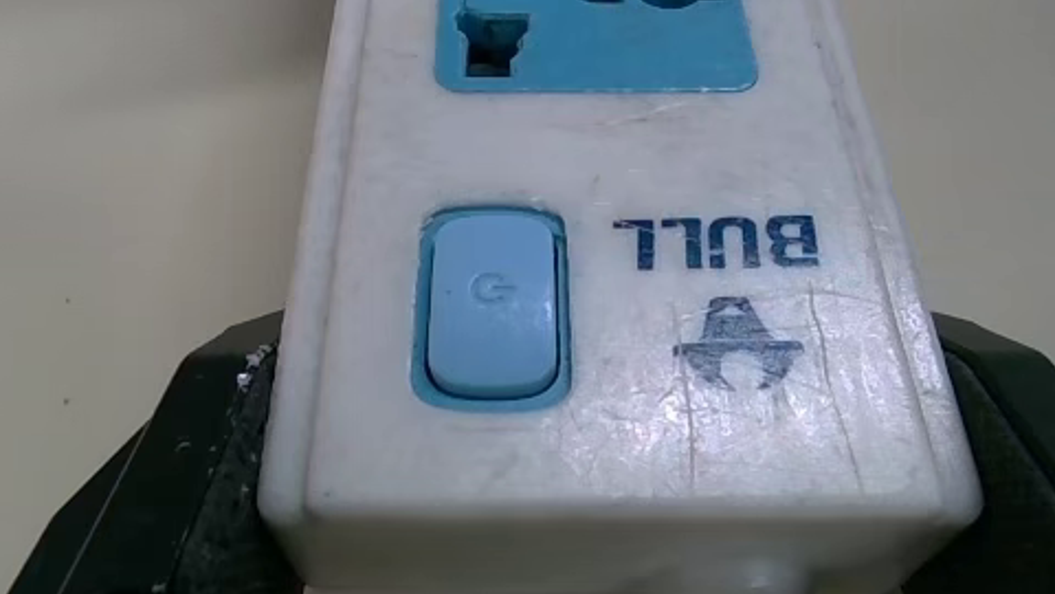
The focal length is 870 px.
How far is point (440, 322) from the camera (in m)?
0.07
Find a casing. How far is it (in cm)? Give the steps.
Location: (616, 172)
Endpoints: (311, 177), (884, 177)
Size in pixels = 884 - 311 = 573 px
True size ≈ 5.4 cm
Distance = focal length * true size / size in pixels = 870 * 5.4 / 573 = 8.2 cm
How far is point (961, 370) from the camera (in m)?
0.07
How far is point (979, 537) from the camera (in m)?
0.07
